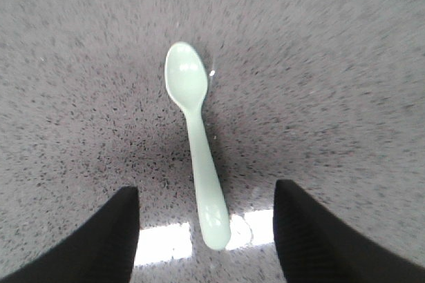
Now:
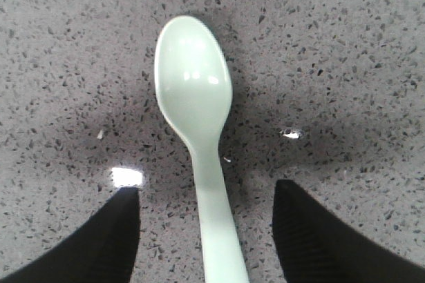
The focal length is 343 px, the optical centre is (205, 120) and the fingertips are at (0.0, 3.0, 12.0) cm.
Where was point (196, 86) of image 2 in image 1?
[186, 71]
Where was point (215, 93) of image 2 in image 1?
[197, 75]
